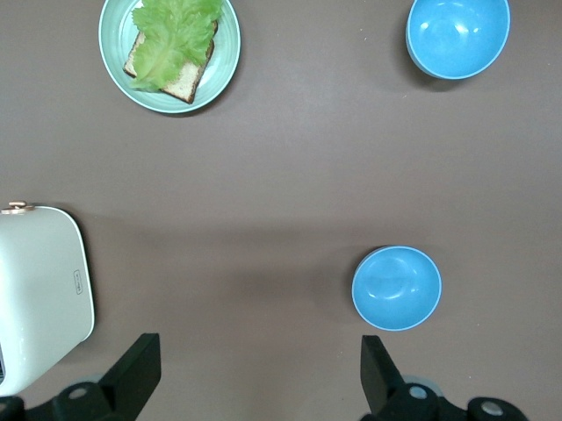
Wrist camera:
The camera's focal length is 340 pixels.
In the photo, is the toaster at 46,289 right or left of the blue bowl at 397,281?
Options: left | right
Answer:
left
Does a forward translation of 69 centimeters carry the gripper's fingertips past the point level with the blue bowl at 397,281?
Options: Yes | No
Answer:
Yes
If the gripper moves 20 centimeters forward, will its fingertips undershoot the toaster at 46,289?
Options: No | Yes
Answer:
Yes
